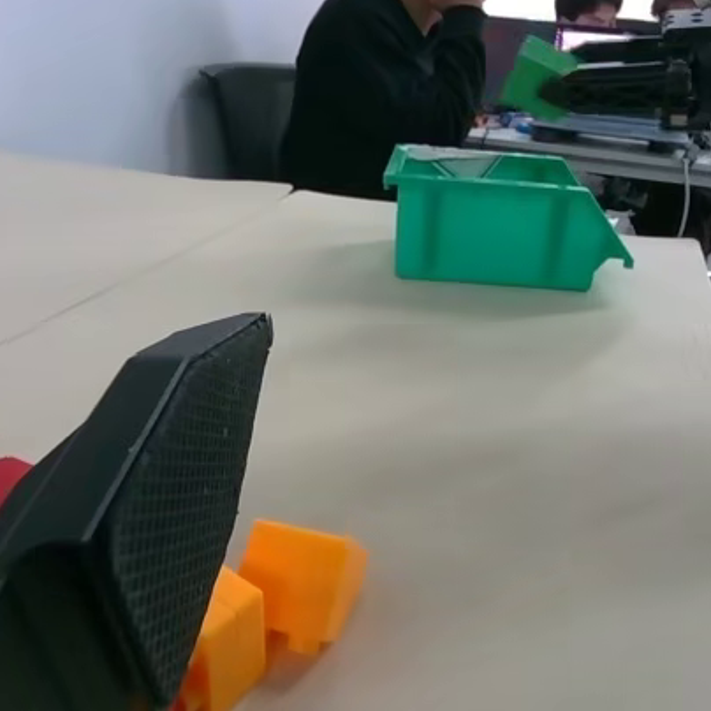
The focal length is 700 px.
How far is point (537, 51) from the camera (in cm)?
40.5
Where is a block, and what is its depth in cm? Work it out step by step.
Location: (542, 73)
Edges: (529, 113), (553, 45)
Apparent size = √((553 − 529)² + (113 − 45)²) = 72 px
Physical size ≈ 4.3 cm
Depth = focal length × physical size ÷ apparent size = 700 × 4.3 ÷ 72 = 41.8 cm
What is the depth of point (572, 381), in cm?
38.2
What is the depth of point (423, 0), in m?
1.014
